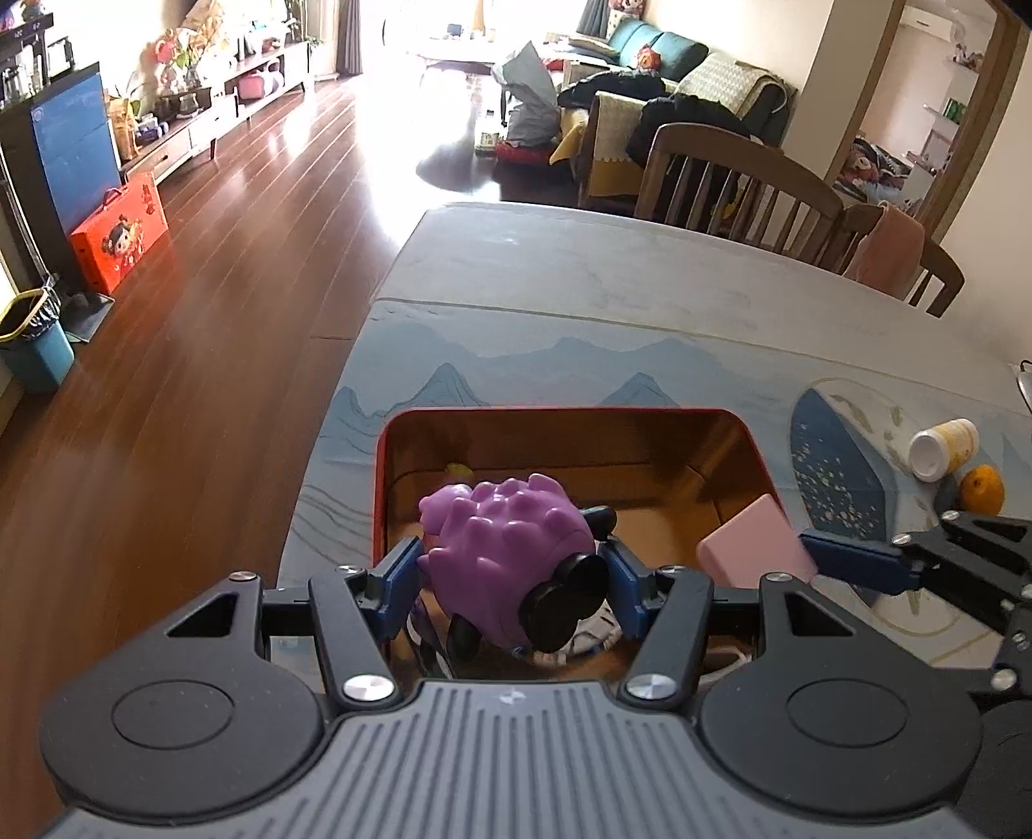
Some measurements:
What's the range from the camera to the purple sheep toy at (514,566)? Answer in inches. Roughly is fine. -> 5 inches
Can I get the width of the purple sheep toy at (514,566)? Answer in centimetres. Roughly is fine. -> 5 centimetres
